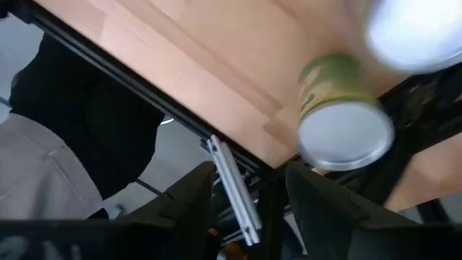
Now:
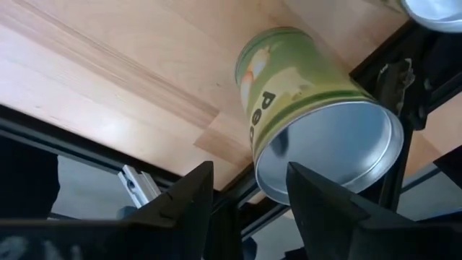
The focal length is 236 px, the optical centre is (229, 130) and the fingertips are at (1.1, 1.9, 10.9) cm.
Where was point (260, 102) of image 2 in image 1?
[306, 99]
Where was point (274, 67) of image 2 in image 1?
[320, 80]
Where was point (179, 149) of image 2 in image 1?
[251, 129]
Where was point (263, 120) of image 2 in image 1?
[305, 109]
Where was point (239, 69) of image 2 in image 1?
[300, 79]
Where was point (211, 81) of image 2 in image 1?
[281, 85]
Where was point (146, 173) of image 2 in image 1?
[225, 143]
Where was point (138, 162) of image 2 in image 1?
[221, 134]
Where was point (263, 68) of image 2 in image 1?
[313, 79]
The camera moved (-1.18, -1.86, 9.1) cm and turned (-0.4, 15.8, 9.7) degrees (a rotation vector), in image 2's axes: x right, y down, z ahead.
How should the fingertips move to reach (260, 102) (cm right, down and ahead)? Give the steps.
Match in image 1: (306, 99)
Lens distortion: small
Without the rotation = (306, 99) rotated by (0.4, -15.8, -9.7) degrees = (233, 92)
Shift in x = 233 − 260 = -27 px
Pixels from centre = 233 − 229 = 4 px
Depth = (focal length × move right − pixels from centre × move ahead) ÷ shift = (236 × (-1.18) − 4 × 9.1) ÷ (-27) = (-278.48 − 36.4) ÷ (-27) = -314.88 ÷ (-27) = 11.7 cm
Right of the camera = (x − centre x) × depth ÷ focal length = (260 − 229) × 11.7 ÷ 236 = 1.5 cm
Down from the camera = (y − centre y) × depth ÷ focal length = (102 − 130) × 11.7 ÷ 236 = -1.4 cm
Offset = (right, down, depth) − fingertips = (1.5, -1.4, 11.7) − (1.1, 1.9, 10.9) = (0.4, -3.3, 0.8) cm
Is that point where the fingertips would close? no
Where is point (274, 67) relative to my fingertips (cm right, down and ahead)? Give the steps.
Match in image 1: (320, 80)
Lens distortion: small
Without the rotation = (320, 80) rotated by (0.4, -15.8, -9.7) degrees = (242, 73)
Shift in x = 242 − 274 = -32 px
Pixels from centre = 242 − 229 = 13 px
Depth = (focal length × move right − pixels from centre × move ahead) ÷ shift = (236 × (-1.18) − 13 × 9.1) ÷ (-32) = (-278.48 − 118.3) ÷ (-32) = -396.78 ÷ (-32) = 12.4 cm
Right of the camera = (x − centre x) × depth ÷ focal length = (274 − 229) × 12.4 ÷ 236 = 2.4 cm
Down from the camera = (y − centre y) × depth ÷ focal length = (67 − 130) × 12.4 ÷ 236 = -3.3 cm
Offset = (right, down, depth) − fingertips = (2.4, -3.3, 12.4) − (1.1, 1.9, 10.9) = (1.3, -5.2, 1.5) cm
Is that point where the fingertips would close? no
